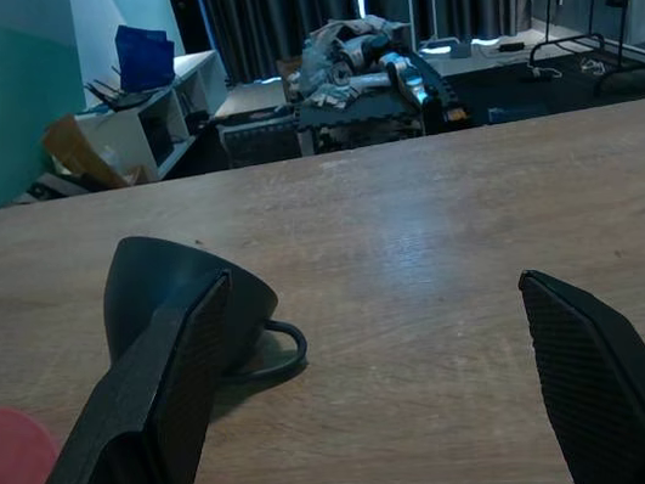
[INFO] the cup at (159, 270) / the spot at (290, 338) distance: 9 cm
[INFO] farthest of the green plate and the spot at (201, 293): No green plate in this image
